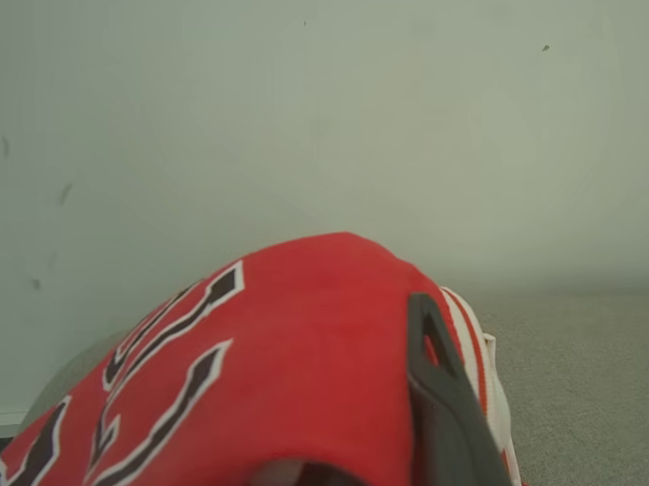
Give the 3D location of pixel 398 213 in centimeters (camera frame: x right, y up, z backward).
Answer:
(6.9, 2.8, -42.2)

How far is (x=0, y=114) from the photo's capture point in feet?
1.132

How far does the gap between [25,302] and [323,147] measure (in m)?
0.284

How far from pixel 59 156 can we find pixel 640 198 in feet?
1.717

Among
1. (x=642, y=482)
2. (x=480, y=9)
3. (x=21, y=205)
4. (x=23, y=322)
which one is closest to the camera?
(x=642, y=482)

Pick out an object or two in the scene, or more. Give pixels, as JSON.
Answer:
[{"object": "red clothing", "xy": [271, 371]}]

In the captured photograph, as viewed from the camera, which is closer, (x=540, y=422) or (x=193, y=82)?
(x=540, y=422)

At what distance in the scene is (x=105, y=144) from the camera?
362 mm

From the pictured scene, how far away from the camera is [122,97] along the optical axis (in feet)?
1.135

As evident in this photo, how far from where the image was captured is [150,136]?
363 millimetres

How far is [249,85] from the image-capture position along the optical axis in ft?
1.144

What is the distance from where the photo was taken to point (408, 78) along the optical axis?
35.4 centimetres

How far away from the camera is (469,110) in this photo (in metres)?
0.371

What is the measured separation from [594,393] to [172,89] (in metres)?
0.353

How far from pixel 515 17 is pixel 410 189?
15.6 centimetres

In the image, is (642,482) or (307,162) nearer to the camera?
(642,482)

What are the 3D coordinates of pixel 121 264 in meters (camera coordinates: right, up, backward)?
(-0.166, -0.019, -0.420)

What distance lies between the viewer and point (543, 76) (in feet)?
1.173
